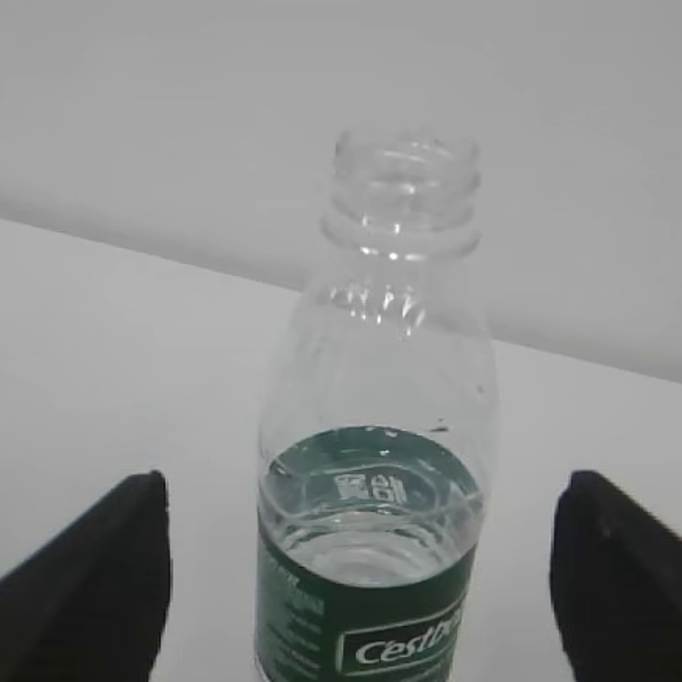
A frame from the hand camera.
Only counting the approach direction, the bottle is forward of the fingertip plane by 226 mm.
To point right at the label at column 355, row 654, the image-frame shift for the gripper is down.
Measured along the approach axis, the fingertips are short of the label at column 355, row 654 by 42 mm.
